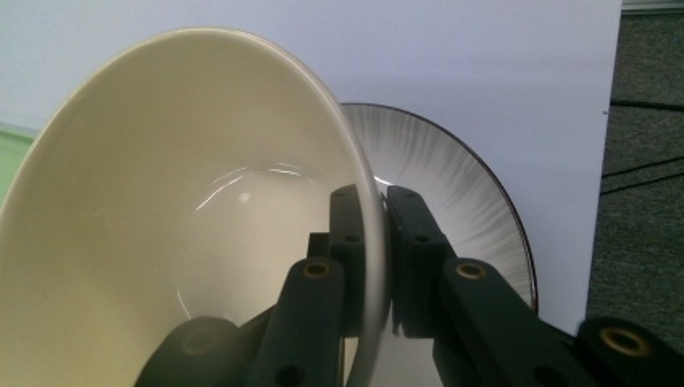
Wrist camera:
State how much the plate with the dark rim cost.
The photo can't show what the plate cost, so I can't tell.
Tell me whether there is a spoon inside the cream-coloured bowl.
No, there is no spoon visible inside the bowl.
Does the surface at (x=625, y=313) appear closer to the camera than the surface at (x=570, y=297) in this picture? Write 1 for yes and 0 for no.
0
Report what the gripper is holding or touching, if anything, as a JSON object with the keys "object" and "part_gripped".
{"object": "cream-coloured bowl", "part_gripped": "rim"}
